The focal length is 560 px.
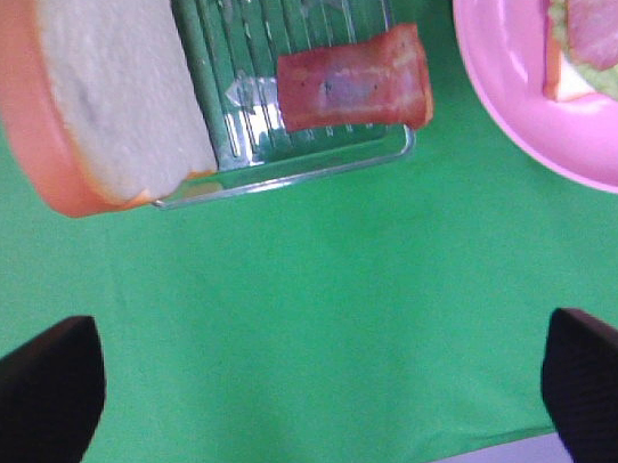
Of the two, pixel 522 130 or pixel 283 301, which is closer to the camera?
pixel 522 130

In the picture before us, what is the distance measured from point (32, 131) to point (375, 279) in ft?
0.67

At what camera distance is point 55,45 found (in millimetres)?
181

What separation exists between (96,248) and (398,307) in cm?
17.9

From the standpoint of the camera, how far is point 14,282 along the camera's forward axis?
33.8cm

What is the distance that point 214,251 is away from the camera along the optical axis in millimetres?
329

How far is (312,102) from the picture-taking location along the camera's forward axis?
0.30 m

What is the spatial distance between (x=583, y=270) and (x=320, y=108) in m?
0.18

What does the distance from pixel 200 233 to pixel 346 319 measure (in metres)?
0.10

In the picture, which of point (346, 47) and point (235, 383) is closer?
point (346, 47)

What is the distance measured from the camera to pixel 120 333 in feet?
1.12

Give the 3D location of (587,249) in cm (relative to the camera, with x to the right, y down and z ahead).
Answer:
(15.9, 1.0, 32.0)

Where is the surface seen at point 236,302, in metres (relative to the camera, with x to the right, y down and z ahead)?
(-0.043, 0.042, 0.335)

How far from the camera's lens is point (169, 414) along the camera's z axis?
1.162ft

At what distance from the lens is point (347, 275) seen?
32.9 centimetres

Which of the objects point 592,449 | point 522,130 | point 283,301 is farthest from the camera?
point 283,301

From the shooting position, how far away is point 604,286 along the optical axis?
325mm

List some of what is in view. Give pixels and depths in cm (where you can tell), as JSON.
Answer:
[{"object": "loose bread slice", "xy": [107, 81], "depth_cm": 20.7}, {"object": "clear tray", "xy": [290, 175]}, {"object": "spare bacon strip", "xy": [352, 74], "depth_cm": 29.3}]
